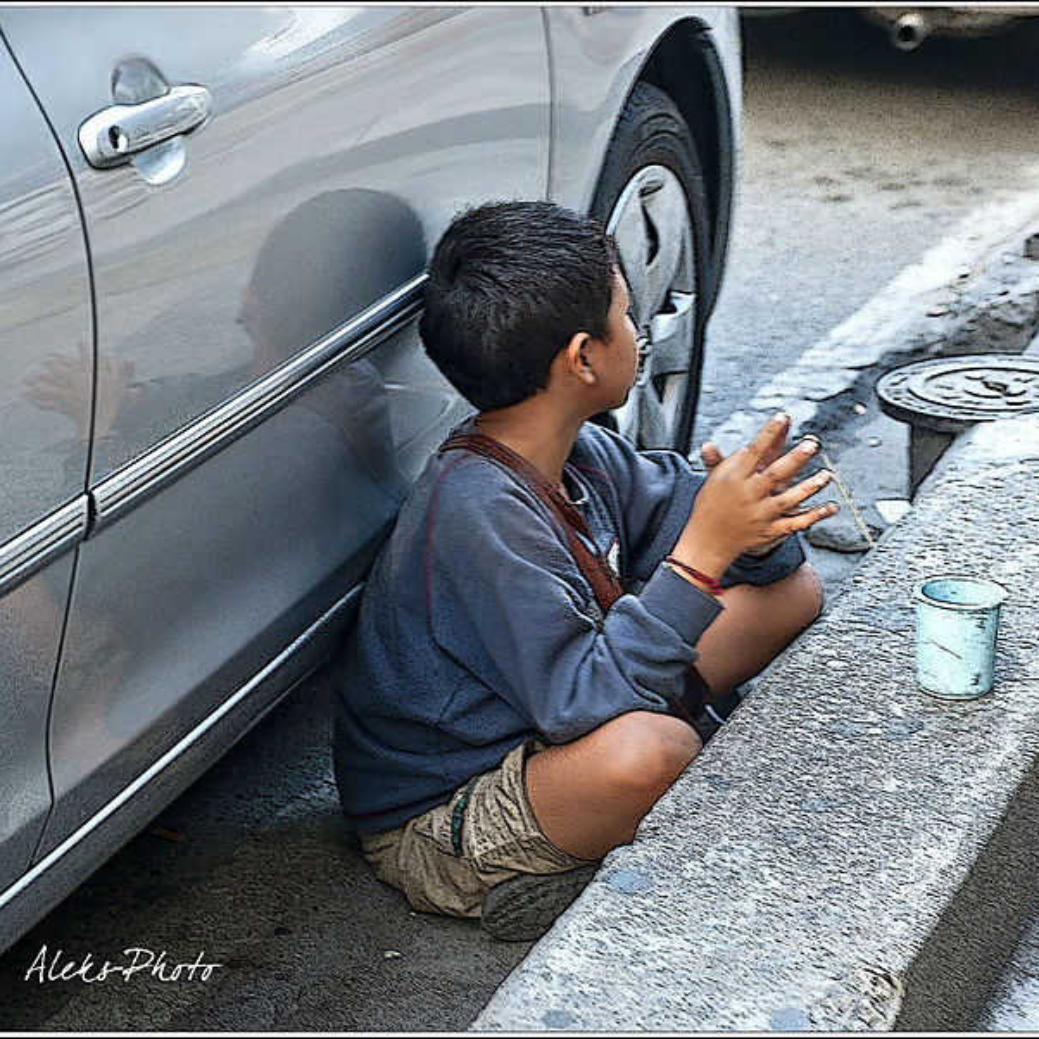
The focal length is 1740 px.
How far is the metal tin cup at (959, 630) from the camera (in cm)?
222.1
